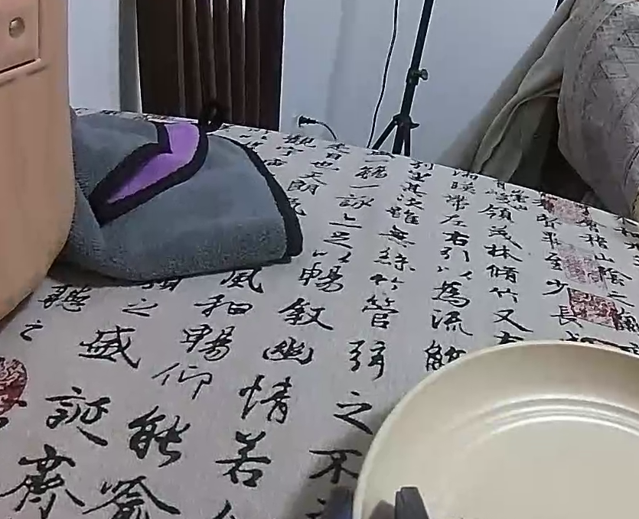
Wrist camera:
Prompt: What's the camera depth reading for the folded grey towel seen at (175, 212)?
Response: ~29 centimetres

Prompt: The spot at (532, 251) — depth?
Response: ~35 centimetres

Prompt: Under 20 centimetres from the camera, the spot at (597, 241)?
Response: no

Prompt: how much deeper in the frame is the spot at (165, 161) than the spot at (37, 277)
Response: ~10 centimetres

